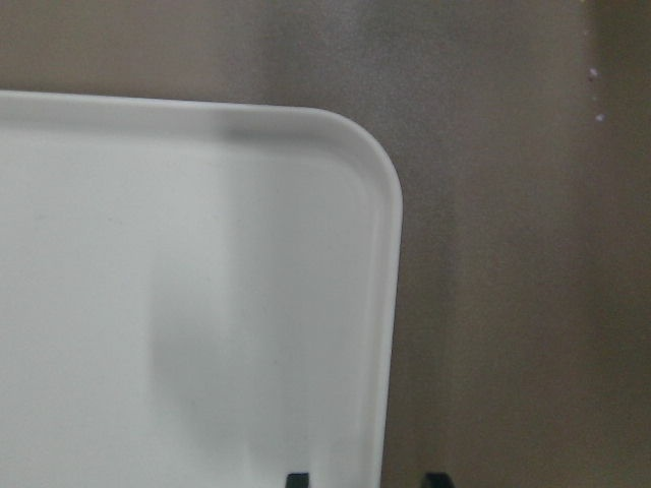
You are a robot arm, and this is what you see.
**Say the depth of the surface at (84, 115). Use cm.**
17.8 cm

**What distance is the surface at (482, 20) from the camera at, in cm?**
17.4 cm

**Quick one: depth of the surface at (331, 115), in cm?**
16.8 cm

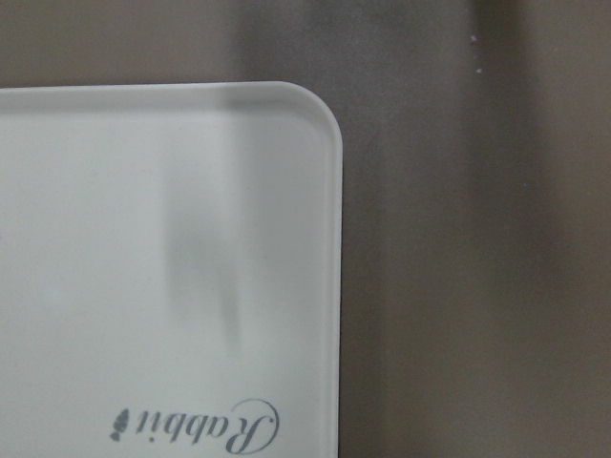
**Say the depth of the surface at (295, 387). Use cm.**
21.7 cm

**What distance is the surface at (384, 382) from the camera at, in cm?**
21.3 cm

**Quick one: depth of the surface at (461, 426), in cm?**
20.7 cm

